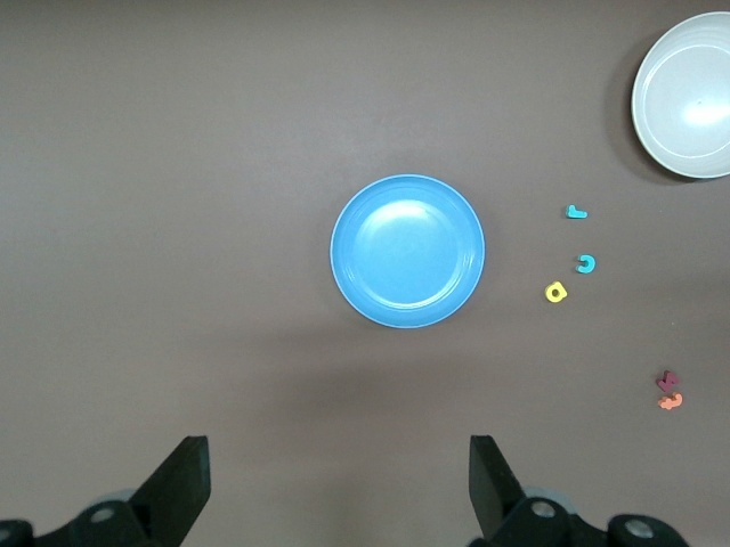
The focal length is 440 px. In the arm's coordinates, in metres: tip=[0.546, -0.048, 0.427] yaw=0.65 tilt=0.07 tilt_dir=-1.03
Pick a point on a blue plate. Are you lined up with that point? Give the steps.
Blue plate: pixel (406, 250)
Spot straight below the gripper: (363, 276)
Gap right in the picture ≈ 0.058 m
Gap up in the picture ≈ 0.033 m
Picture right, in the arm's axes = (cos(yaw), sin(yaw)) = (cos(0.65), sin(0.65)) = (0.796, 0.605)
Picture up, in the arm's axes = (-sin(yaw), cos(yaw)) = (-0.605, 0.796)
Move = gap right × picture right + gap up × picture up = 0.058 × (0.796, 0.605) + 0.033 × (-0.605, 0.796) = (0.026, 0.061) m
Target = tip + move = (0.546, -0.048) + (0.026, 0.061) = (0.572, 0.013) m
Length of the move = √(0.026² + 0.061²) = 0.066 m
Lined up (within 0.02 m)? 0.066 ≥ 0.02, so no
